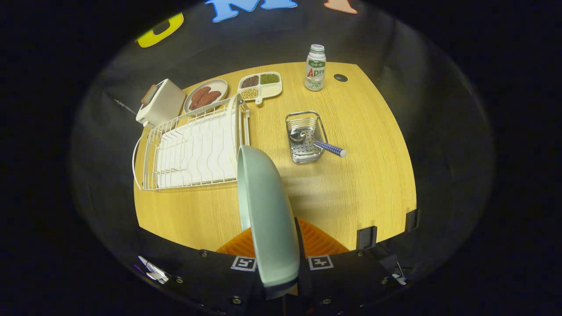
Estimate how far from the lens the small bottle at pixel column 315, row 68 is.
approx. 11.9 inches

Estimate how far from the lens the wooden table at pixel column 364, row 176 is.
approx. 12.6 inches

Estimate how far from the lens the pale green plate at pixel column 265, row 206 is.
approx. 3.2 inches

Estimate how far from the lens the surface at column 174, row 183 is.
approx. 13.9 inches

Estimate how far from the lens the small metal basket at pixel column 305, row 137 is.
approx. 14.0 inches

